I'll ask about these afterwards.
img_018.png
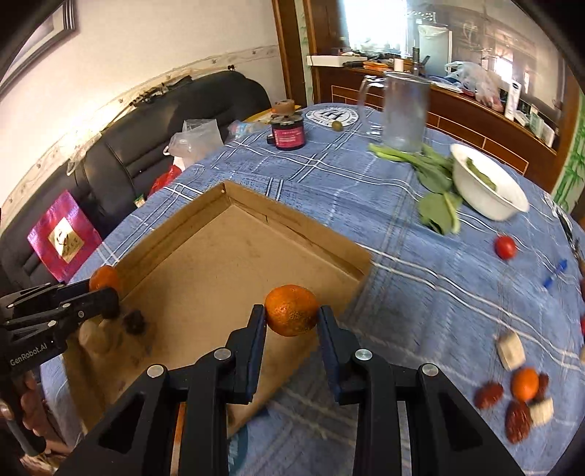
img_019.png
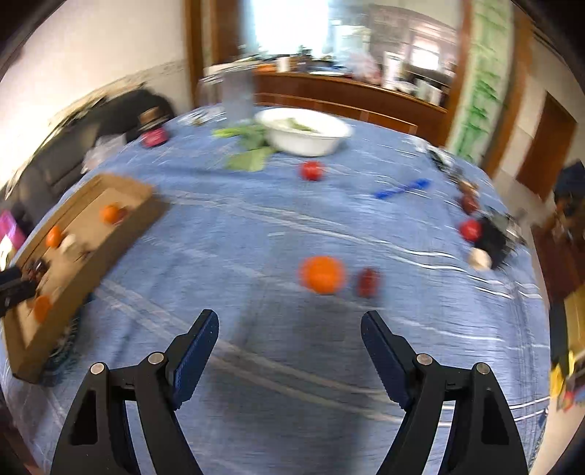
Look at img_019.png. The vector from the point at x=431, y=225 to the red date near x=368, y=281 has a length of 14.2 centimeters.
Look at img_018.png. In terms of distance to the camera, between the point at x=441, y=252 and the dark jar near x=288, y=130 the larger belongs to the dark jar near x=288, y=130.
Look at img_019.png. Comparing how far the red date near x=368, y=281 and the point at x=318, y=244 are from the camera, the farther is the point at x=318, y=244.
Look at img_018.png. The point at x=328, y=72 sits 84.3 centimeters from the camera.
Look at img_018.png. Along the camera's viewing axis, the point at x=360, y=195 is 26.3 centimeters out.
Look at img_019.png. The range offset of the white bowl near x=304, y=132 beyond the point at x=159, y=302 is 11.6 centimeters.
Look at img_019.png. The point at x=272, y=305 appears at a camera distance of 18.0 centimeters.
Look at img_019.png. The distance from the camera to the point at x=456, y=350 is 14.5 centimeters.
